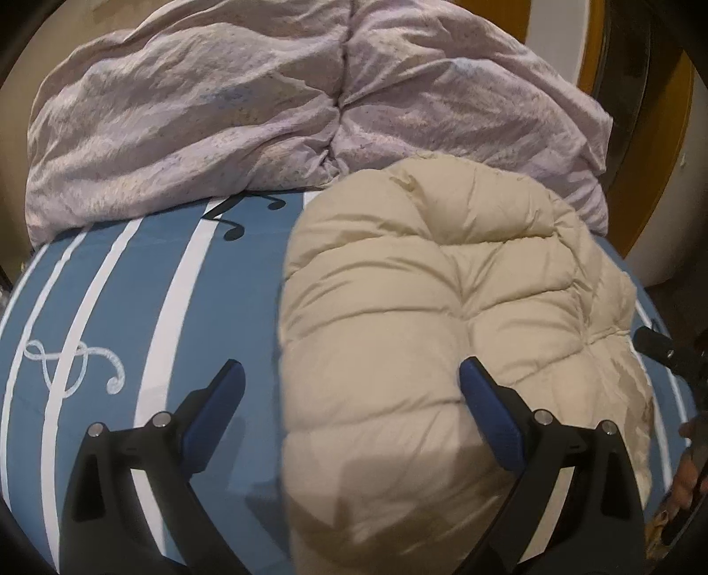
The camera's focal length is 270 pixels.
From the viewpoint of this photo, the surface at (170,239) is 26.5 centimeters away.
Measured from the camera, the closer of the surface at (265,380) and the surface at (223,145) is the surface at (265,380).
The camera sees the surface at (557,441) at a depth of 5.2 centimeters.
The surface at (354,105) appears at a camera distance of 31.6 centimeters.
